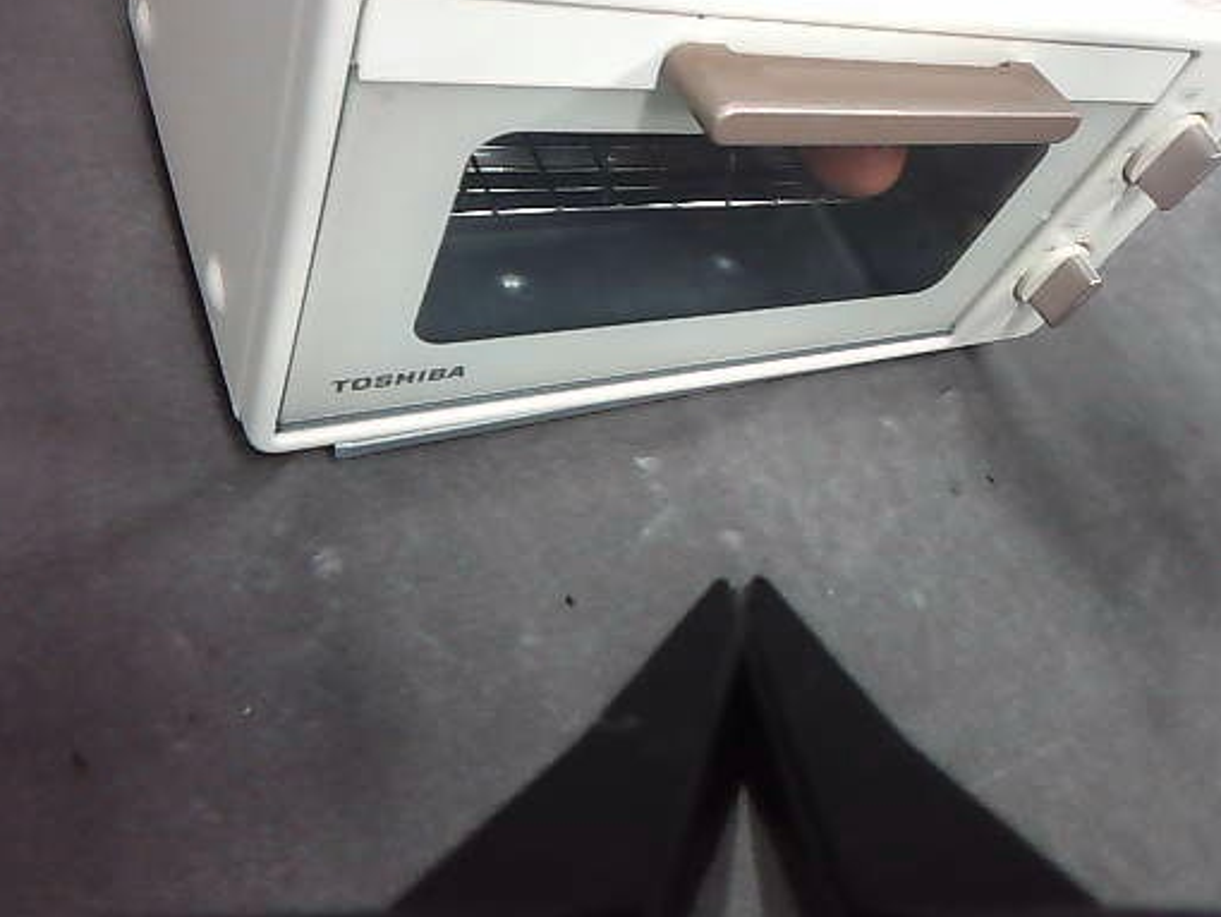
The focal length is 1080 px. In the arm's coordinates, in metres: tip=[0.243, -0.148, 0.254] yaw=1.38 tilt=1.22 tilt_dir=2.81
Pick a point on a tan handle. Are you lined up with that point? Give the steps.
Tan handle: pixel (750, 99)
Spot straight below the gripper: below the picture
Error right in the picture ≈ 0.010 m
Error up in the picture ≈ 0.162 m
Picture right, in the arm's axes = (cos(yaw), sin(yaw)) = (cos(1.38), sin(1.38)) = (0.190, 0.982)
Picture up, in the arm's axes = (-sin(yaw), cos(yaw)) = (-0.982, 0.190)
Move = error right × picture right + error up × picture up = 0.010 × (0.190, 0.982) + 0.162 × (-0.982, 0.190) = (-0.157, 0.041) m
Target = tip + move = (0.243, -0.148) + (-0.157, 0.041) = (0.086, -0.107) m
Distance to move = √((-0.157)² + 0.041²) = 0.162 m
Lined up (within 0.02 m)? 0.162 ≥ 0.02, so no
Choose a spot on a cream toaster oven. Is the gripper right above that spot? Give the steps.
Cream toaster oven: pixel (578, 92)
Spot straight below the gripper: below the picture
Error right in the picture ≈ -0.029 m
Error up in the picture ≈ 0.169 m
Picture right, in the arm's axes = (cos(yaw), sin(yaw)) = (cos(1.38), sin(1.38)) = (0.190, 0.982)
Picture up, in the arm's axes = (-sin(yaw), cos(yaw)) = (-0.982, 0.190)
Move = error right × picture right + error up × picture up = -0.029 × (0.190, 0.982) + 0.169 × (-0.982, 0.190) = (-0.171, 0.004) m
Target = tip + move = (0.243, -0.148) + (-0.171, 0.004) = (0.072, -0.144) m
Distance to move = √((-0.171)² + 0.004²) = 0.171 m
Lined up (within 0.02 m)? 0.171 ≥ 0.02, so no
